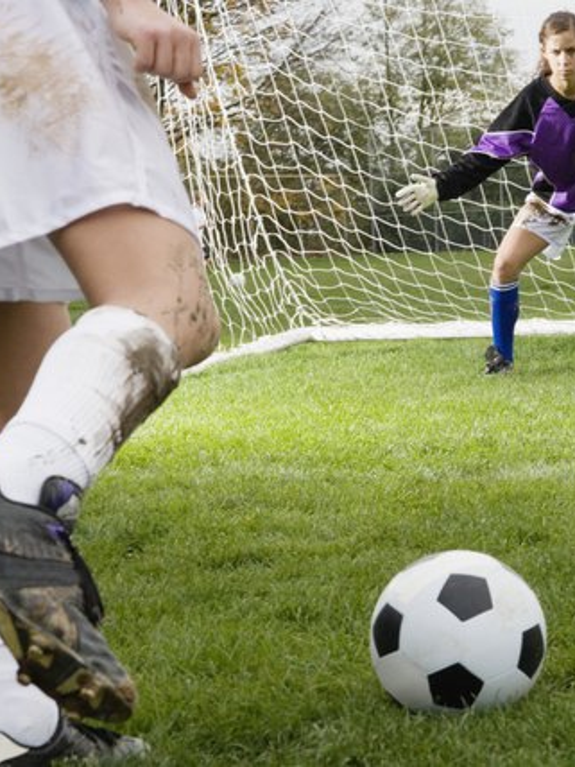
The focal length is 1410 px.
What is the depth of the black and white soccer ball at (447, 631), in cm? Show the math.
Edge pixels: (369, 631), (546, 631)
Real span ≈ 30.2 cm
Span in the image = 546 − 369 = 177 px
Depth = focal length × real span ÷ span in the image = 1410 × 30.2 ÷ 177 = 240.6 cm
